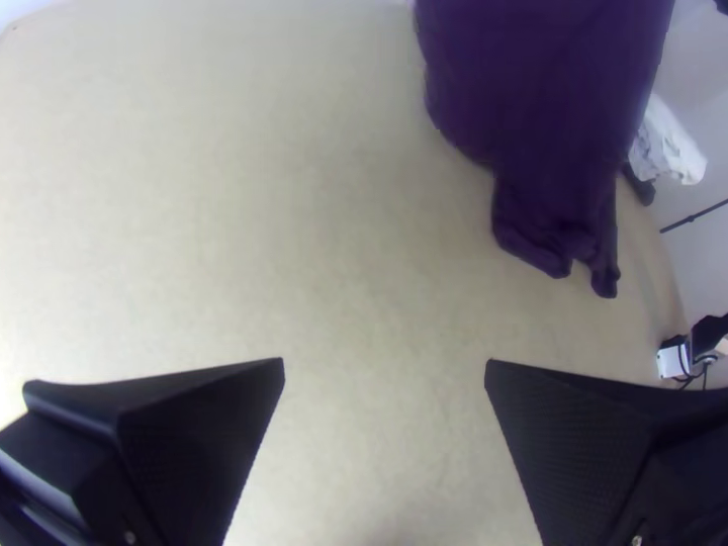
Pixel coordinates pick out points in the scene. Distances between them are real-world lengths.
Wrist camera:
1. Give an estimate of the distance between pixel x=404, y=476 and pixel x=402, y=63.
17.1 inches.
2. the depth at pixel x=103, y=445?
1.5 inches.
3. For pixel x=488, y=317 and pixel x=96, y=293, whose distance to the camera is larger?
Pixel x=488, y=317.
4. Verify: pixel x=404, y=476 has smaller depth from the camera than pixel x=402, y=63.
Yes.
5. what depth is pixel x=313, y=43 at
12.7 inches.
6. Report the depth value at pixel x=177, y=219.
8.4 inches.
